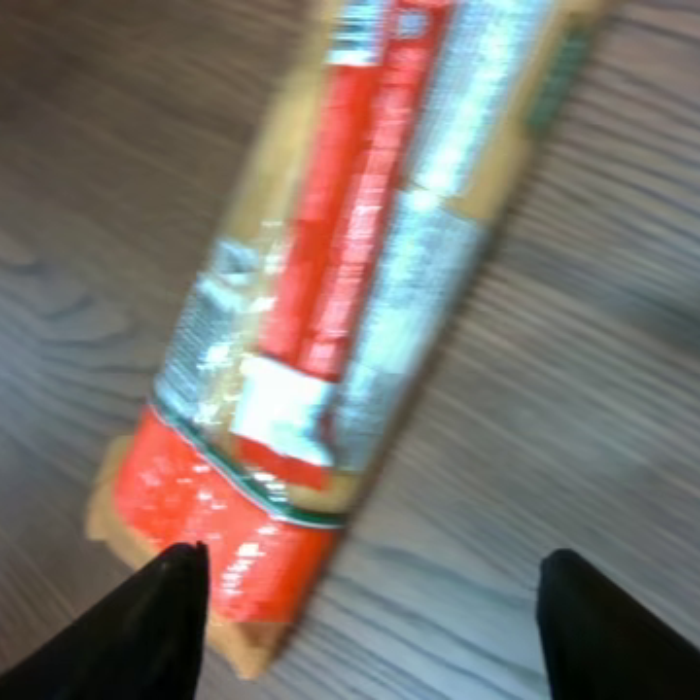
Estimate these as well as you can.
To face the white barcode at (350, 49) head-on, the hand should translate 0.8 centimeters to the left and 7.4 centimeters up.
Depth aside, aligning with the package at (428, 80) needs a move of 1.3 centimeters to the right and 6.6 centimeters up.
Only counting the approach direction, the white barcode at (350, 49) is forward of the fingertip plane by 11.6 centimeters.
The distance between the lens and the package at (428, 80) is 16.6 centimeters.
